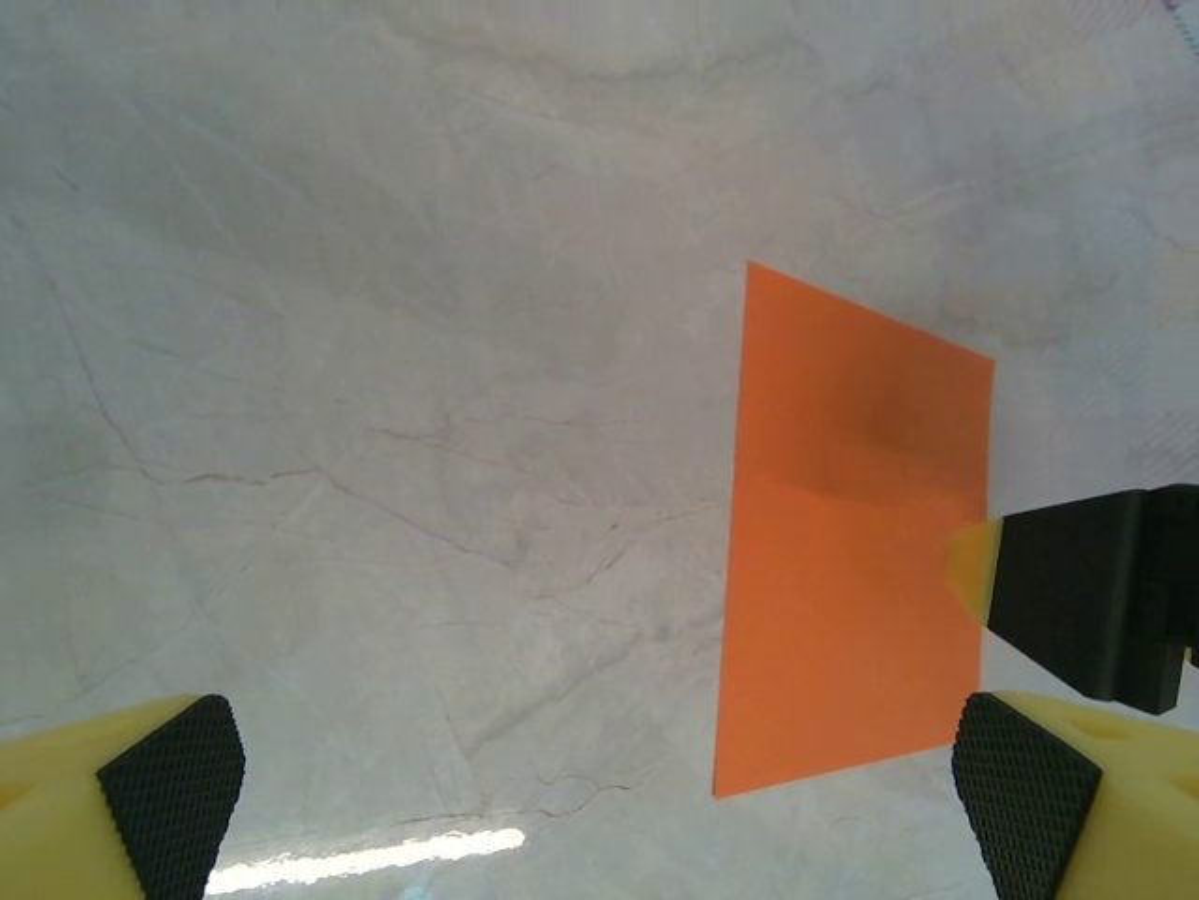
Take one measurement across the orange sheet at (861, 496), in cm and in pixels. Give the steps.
Physical size ≈ 19.0 cm
Opposite edges: (844, 768), (874, 312)
Size in the image = √((874 − 844)² + (768 − 312)²) = 457 px
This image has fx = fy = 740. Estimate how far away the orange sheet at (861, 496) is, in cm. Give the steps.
Distance from the camera = focal length × physical size ÷ size in the image = 740 × 19.0 ÷ 457 = 30.8 cm
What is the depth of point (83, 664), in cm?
14.6
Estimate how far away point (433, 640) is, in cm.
19.1
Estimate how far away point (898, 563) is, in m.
0.324
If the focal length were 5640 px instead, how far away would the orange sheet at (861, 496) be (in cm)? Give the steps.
Distance from the camera = focal length × physical size ÷ size in the image = 5640 × 19.0 ÷ 457 = 234.5 cm
